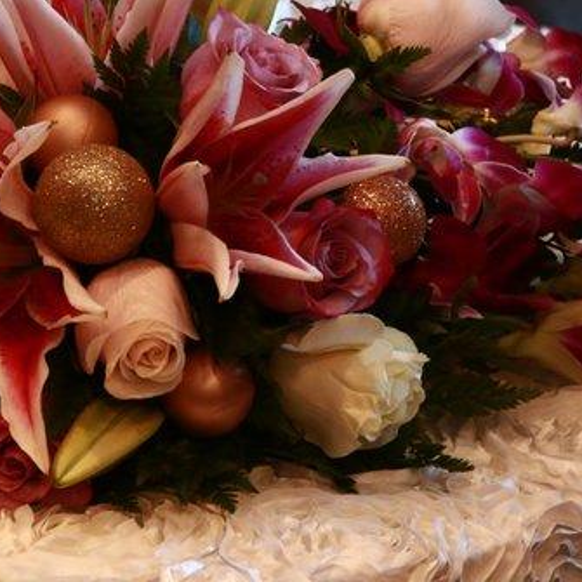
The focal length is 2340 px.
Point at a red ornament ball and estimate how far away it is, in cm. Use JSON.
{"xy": [211, 395], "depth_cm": 115.5}
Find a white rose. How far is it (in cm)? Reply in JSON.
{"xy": [350, 383], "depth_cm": 116.1}
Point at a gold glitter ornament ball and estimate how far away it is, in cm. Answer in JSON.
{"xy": [94, 204], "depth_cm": 112.7}
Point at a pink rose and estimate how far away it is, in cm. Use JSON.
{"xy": [435, 19], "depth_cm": 134.1}
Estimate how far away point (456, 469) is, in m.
1.20
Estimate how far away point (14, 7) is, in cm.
118.5
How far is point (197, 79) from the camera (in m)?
1.18
